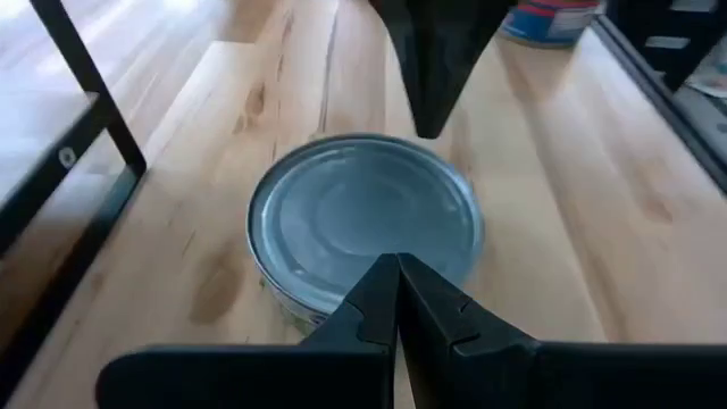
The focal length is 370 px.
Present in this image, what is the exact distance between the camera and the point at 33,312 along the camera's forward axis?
136mm

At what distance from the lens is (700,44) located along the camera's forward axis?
0.44 meters

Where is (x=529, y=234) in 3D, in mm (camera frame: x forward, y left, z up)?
(171, -77, -13)

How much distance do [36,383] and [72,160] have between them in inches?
3.13

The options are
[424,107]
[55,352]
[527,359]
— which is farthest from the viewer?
[424,107]

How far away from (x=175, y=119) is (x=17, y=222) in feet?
0.36

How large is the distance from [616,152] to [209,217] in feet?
0.74

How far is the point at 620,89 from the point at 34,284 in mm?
351

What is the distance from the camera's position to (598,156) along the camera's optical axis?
0.21m

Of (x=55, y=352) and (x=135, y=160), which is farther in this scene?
(x=135, y=160)

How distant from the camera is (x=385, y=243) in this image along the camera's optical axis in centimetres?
12.9

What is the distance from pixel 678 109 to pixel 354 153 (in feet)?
0.78

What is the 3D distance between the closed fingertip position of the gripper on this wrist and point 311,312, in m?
0.03

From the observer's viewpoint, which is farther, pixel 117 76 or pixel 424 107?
pixel 117 76

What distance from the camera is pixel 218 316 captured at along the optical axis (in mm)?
139

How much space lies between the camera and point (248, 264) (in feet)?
0.51

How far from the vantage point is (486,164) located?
0.20 meters

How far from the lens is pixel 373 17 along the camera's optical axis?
1.027ft

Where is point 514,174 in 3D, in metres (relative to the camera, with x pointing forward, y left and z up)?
(0.197, -0.079, 0.018)

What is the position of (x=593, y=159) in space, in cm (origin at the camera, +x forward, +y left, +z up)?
(20.8, -12.9, 2.7)

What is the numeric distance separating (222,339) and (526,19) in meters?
0.30

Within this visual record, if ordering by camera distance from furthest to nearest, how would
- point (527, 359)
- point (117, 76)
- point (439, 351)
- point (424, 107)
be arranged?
point (117, 76) > point (424, 107) > point (439, 351) > point (527, 359)

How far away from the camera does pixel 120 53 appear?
0.26 m

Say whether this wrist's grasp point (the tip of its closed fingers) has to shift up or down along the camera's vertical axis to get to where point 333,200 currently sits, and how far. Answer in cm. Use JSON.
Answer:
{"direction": "up", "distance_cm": 2.2}

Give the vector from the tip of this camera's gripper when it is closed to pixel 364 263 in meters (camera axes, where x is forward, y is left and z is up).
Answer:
(0.015, 0.011, 0.000)

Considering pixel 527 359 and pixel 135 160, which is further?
pixel 135 160

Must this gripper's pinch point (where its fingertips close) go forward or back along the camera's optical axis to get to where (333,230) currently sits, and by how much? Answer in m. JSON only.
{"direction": "forward", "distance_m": 0.022}
